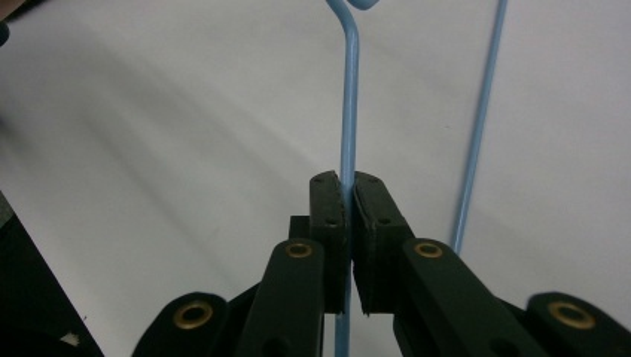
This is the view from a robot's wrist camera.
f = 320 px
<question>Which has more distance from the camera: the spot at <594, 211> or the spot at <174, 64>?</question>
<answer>spot at <174, 64></answer>
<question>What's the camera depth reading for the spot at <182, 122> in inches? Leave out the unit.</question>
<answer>7.4</answer>
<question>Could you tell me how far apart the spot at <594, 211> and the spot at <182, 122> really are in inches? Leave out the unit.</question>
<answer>8.5</answer>
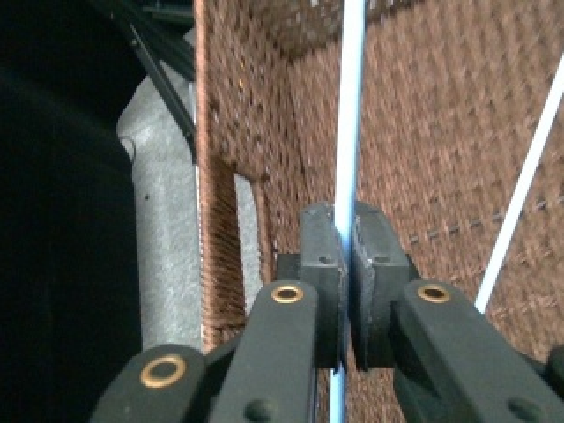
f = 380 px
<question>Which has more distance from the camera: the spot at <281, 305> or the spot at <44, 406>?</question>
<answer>spot at <44, 406></answer>
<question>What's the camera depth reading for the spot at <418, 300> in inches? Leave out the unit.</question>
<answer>2.7</answer>
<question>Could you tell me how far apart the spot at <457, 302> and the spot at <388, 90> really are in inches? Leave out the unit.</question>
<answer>9.4</answer>
